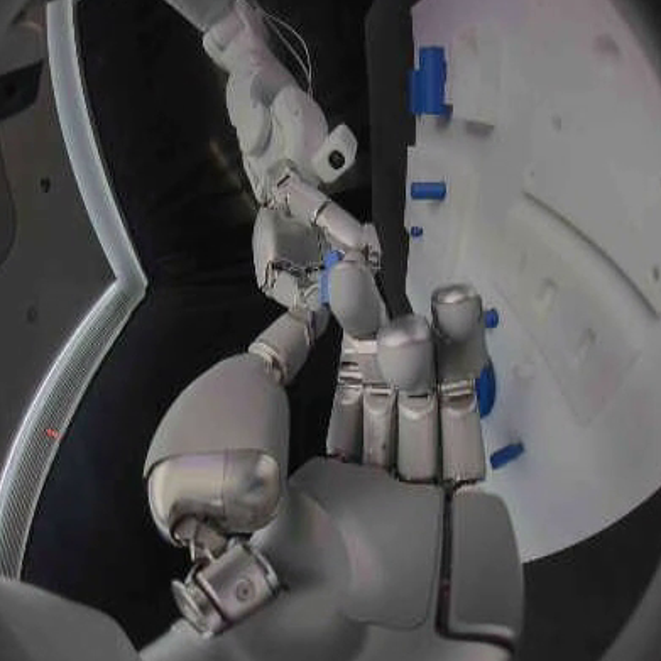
I'd like the distance from the camera to the spot at pixel (x=494, y=156). [cm] Answer in a sentence. From where the picture was taken, the spot at pixel (x=494, y=156) is about 13 cm away.
Distance of the spot at pixel (x=411, y=300) from the lens, in cm? Answer in a sentence. The depth at the spot at pixel (x=411, y=300) is 41 cm.
whats closer to the camera the spot at pixel (x=440, y=139) or the spot at pixel (x=213, y=185)
Answer in a sentence. Checking the spot at pixel (x=440, y=139) against the spot at pixel (x=213, y=185), the one with less depth is the spot at pixel (x=440, y=139).
What's the distance from my viewpoint to the spot at pixel (x=394, y=256), in cm? Answer in a sentence. The image puts the spot at pixel (x=394, y=256) at a depth of 51 cm.
Of the spot at pixel (x=389, y=120) and the spot at pixel (x=207, y=202), which one is farther from the camera? Answer in a sentence. Measured from the camera, the farther of the spot at pixel (x=207, y=202) and the spot at pixel (x=389, y=120) is the spot at pixel (x=207, y=202).
Tell me the distance between the spot at pixel (x=207, y=202) and the spot at pixel (x=440, y=139). [cm] Answer in a sentence. The 3D distance between the spot at pixel (x=207, y=202) and the spot at pixel (x=440, y=139) comes to 123 cm.
